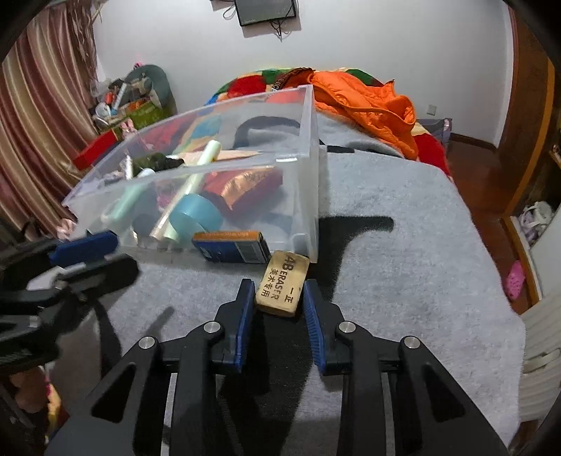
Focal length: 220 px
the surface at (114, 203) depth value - 5.1 inches
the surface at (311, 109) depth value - 4.9 inches
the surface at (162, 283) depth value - 5.7 inches
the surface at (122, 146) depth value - 8.9 inches
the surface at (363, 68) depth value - 45.6 inches
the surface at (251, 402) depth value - 3.4 inches
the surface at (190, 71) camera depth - 51.8 inches
